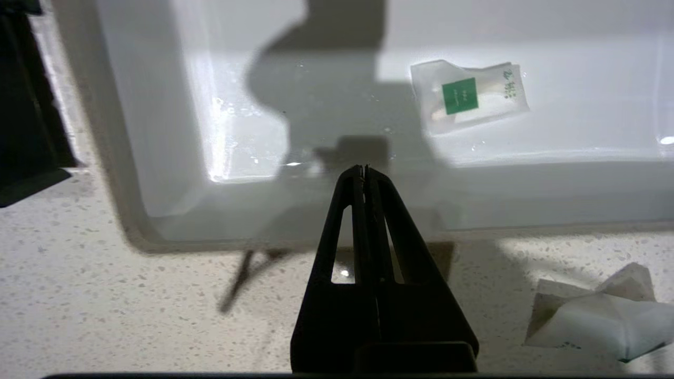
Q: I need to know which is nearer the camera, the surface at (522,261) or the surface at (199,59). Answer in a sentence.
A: The nearer to the camera, of the surface at (522,261) and the surface at (199,59), is the surface at (522,261).
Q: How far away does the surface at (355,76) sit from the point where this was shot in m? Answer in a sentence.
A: Looking through the camera, the surface at (355,76) is about 0.318 metres away.
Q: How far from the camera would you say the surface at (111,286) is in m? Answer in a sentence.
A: The range from the camera to the surface at (111,286) is 0.242 metres.
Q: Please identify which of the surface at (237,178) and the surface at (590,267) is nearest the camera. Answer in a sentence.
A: From the camera's viewpoint, the closer of the surface at (237,178) and the surface at (590,267) is the surface at (590,267).
